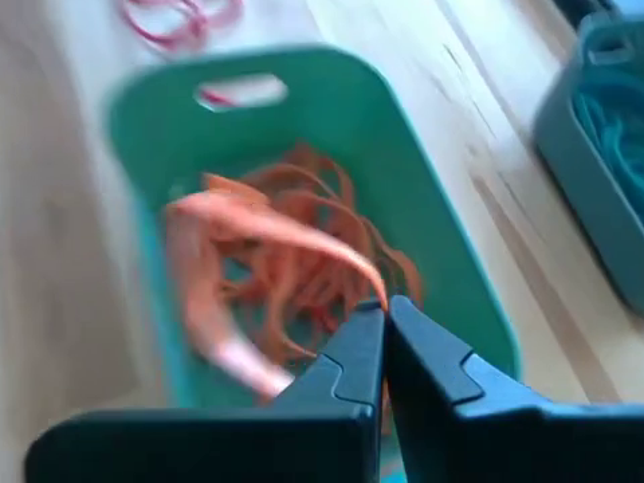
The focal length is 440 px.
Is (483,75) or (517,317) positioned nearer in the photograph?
(517,317)

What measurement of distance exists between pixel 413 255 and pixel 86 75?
18.4 cm

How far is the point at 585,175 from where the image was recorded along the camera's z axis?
20.8 cm

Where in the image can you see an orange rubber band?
(260, 231)

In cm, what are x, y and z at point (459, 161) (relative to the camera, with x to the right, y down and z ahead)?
(7.5, -4.4, 23.4)

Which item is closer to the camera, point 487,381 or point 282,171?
point 487,381

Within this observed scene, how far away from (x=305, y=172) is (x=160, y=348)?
0.093m

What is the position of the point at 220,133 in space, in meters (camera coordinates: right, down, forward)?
(-0.043, -0.046, 0.189)

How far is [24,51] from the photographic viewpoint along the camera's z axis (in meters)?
0.222

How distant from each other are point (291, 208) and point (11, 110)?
0.141 m

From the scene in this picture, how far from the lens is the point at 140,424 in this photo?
3.5 cm

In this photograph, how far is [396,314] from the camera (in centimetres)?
9.1

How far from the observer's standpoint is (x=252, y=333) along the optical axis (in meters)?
0.175

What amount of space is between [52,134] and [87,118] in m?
0.017

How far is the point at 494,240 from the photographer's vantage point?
0.217 m

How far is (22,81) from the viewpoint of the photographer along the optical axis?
215 mm

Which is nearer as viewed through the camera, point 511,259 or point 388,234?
point 388,234

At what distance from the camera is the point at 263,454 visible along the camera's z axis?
3.5 cm
